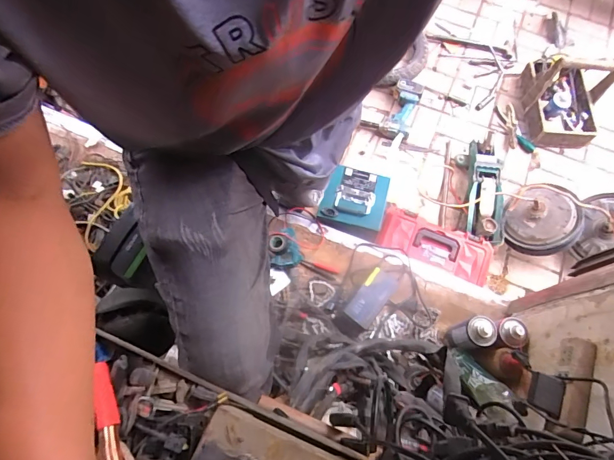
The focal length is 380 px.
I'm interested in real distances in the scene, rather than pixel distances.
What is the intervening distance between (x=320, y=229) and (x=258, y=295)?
0.582 metres

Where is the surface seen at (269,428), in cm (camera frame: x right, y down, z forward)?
(-3.6, 19.8, 38.6)

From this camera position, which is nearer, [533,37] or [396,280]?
[396,280]

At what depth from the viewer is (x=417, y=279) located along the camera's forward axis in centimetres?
100.2

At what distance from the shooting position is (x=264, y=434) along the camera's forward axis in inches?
14.97

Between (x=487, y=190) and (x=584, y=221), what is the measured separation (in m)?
0.332

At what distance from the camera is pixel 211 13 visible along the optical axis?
242 millimetres

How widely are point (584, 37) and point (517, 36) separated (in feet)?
1.227

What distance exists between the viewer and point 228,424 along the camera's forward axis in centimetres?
38.2

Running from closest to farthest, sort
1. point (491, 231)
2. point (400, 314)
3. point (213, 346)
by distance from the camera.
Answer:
point (213, 346) → point (400, 314) → point (491, 231)

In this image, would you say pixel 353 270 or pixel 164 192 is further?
pixel 353 270

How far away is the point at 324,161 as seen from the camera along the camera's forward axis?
600 mm

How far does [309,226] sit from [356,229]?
0.423 feet

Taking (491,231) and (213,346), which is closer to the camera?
(213,346)

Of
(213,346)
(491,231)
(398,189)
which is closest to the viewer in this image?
(213,346)

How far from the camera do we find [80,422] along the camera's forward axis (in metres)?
0.253

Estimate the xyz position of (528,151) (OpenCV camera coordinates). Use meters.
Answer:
(0.856, -0.302, 1.407)

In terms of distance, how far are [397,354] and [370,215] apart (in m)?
0.360

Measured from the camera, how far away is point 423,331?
939 mm

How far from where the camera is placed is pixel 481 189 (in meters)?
1.246

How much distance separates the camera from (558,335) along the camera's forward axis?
691 millimetres

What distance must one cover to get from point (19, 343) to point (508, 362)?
0.815 m

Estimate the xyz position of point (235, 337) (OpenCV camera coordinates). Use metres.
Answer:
(-0.080, 0.122, 0.440)
